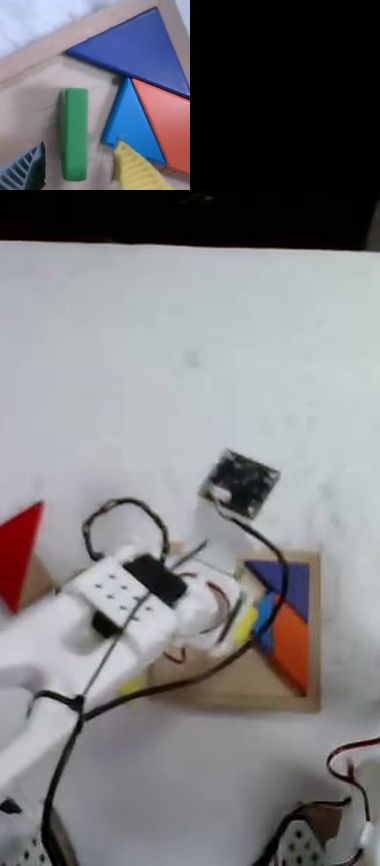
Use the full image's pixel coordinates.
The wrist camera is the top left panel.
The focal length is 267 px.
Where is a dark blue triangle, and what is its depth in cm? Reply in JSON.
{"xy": [132, 49], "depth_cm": 12.6}
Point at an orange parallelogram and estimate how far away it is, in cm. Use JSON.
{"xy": [183, 137], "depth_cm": 13.0}
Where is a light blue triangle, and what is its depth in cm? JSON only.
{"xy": [129, 124], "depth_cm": 12.8}
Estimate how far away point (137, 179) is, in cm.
10.0
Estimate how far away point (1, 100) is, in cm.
13.1
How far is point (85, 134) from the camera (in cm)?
11.7
